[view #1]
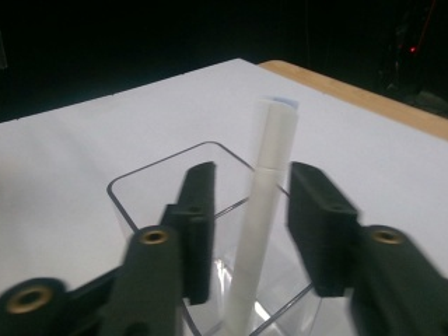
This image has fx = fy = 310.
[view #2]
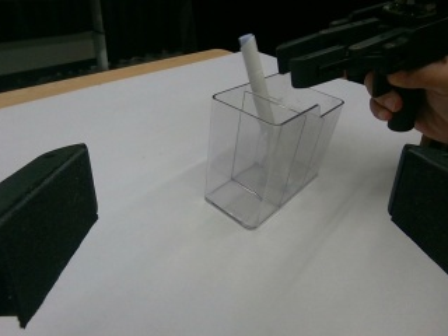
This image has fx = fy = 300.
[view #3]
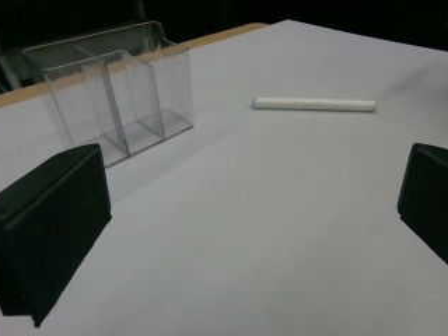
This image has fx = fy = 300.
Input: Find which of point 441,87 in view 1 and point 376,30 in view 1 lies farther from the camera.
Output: Depth comparison of point 441,87 in view 1 and point 376,30 in view 1: the farther is point 441,87 in view 1.
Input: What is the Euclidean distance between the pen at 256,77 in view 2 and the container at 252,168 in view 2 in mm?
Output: Straight-line distance, the pen at 256,77 in view 2 to the container at 252,168 in view 2: 85 mm.
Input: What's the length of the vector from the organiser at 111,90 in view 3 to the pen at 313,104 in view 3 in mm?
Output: The Euclidean distance from the organiser at 111,90 in view 3 to the pen at 313,104 in view 3 measures 228 mm.
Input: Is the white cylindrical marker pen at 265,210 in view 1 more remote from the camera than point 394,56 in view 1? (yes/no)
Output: No.
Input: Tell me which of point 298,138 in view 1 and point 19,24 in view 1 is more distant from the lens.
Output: As for point 298,138 in view 1 and point 19,24 in view 1, the farther away is point 19,24 in view 1.
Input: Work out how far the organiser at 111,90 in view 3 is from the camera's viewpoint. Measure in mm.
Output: The scene depth at the organiser at 111,90 in view 3 is 258 mm.
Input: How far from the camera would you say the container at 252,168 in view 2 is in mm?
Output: The container at 252,168 in view 2 is at a depth of 235 mm.
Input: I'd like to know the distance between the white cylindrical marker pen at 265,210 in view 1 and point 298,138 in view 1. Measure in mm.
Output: Straight-line distance, the white cylindrical marker pen at 265,210 in view 1 to point 298,138 in view 1: 260 mm.
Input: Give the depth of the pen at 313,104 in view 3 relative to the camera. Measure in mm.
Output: The z-distance from the camera to the pen at 313,104 in view 3 is 364 mm.
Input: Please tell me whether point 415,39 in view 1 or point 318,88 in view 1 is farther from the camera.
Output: Checking point 415,39 in view 1 against point 318,88 in view 1, the farther from the camera turns out to be point 415,39 in view 1.
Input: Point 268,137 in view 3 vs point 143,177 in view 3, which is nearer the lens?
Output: Weighing point 268,137 in view 3 against point 143,177 in view 3 for camera distance, the nearer is point 143,177 in view 3.
